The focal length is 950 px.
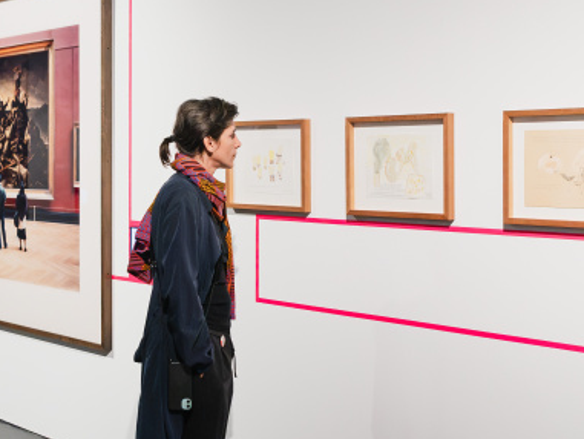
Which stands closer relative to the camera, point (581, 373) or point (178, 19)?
point (581, 373)

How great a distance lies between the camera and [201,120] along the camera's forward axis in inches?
131

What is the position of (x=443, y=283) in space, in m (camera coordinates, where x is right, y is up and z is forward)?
(0.55, -0.23, 3.44)

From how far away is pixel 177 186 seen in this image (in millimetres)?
3247

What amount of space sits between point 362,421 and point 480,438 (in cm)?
56

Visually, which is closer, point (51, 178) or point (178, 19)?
point (178, 19)

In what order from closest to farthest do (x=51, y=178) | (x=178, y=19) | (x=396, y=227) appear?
1. (x=396, y=227)
2. (x=178, y=19)
3. (x=51, y=178)

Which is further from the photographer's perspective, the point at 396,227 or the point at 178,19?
the point at 178,19

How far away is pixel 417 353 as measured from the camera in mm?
3531

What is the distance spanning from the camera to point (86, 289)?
17.0 feet

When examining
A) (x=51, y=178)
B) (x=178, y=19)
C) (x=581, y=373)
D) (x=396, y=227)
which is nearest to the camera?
(x=581, y=373)

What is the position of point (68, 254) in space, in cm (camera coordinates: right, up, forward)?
(-125, -19, 534)

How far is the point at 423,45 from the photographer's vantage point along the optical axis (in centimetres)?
348

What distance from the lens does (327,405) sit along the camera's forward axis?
387 cm

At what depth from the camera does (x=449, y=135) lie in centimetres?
338

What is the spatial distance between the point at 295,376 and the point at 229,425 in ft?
1.80

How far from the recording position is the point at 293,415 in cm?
402

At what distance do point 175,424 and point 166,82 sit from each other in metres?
2.02

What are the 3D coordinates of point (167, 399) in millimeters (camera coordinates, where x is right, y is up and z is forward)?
(-414, -602, 3181)

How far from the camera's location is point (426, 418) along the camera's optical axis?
3491 mm

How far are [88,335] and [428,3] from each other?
2708 mm

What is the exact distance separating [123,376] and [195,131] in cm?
203

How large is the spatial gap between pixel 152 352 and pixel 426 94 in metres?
1.35
